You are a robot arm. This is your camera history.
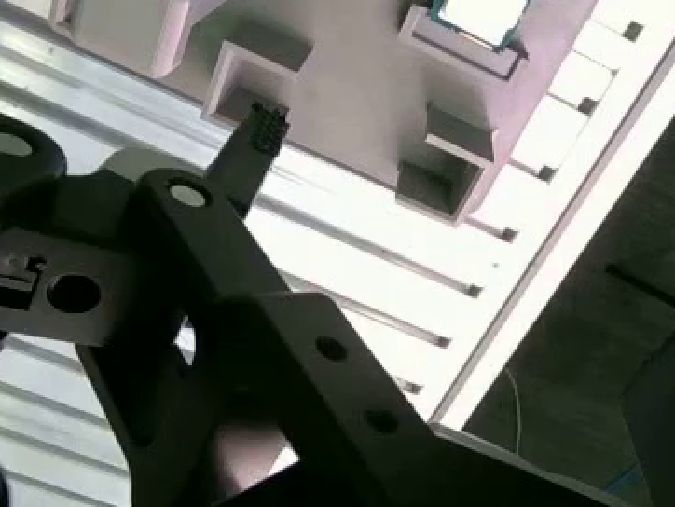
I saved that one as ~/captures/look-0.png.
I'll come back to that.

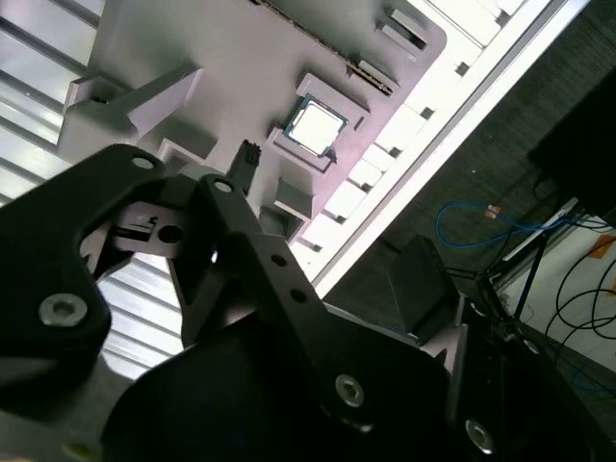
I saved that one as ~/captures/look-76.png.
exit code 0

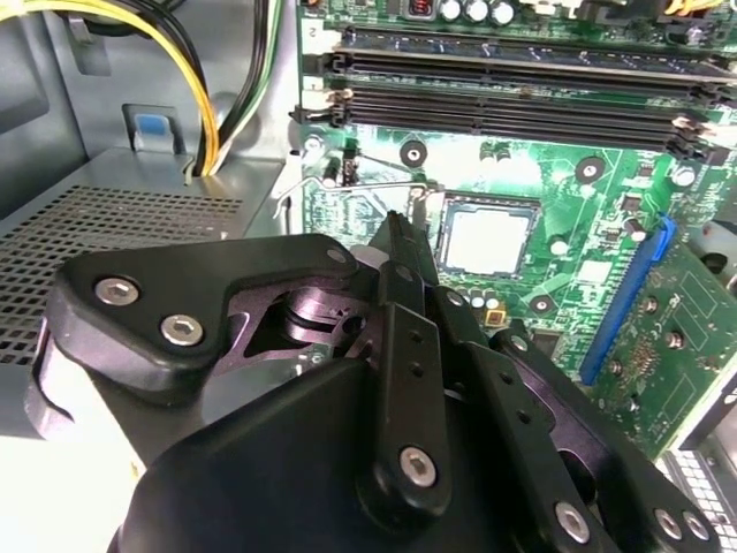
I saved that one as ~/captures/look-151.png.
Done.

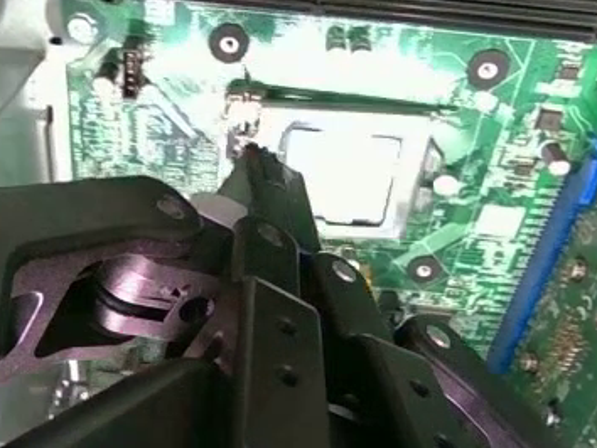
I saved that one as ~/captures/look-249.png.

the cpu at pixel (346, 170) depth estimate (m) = 0.215
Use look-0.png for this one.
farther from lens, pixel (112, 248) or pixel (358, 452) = pixel (112, 248)
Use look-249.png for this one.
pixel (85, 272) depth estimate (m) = 0.111
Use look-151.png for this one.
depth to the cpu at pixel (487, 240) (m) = 0.213
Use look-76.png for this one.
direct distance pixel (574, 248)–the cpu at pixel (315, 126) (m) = 1.258
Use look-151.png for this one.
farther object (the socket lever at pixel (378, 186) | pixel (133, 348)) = socket lever at pixel (378, 186)
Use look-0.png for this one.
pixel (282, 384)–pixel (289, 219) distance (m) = 0.329
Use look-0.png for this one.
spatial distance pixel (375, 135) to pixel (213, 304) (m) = 0.286
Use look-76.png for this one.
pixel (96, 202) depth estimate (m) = 0.082
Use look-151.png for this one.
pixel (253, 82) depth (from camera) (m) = 0.177
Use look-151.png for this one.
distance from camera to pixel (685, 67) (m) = 0.148
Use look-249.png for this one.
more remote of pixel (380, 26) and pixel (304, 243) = pixel (380, 26)
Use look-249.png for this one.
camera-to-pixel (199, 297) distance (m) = 0.117
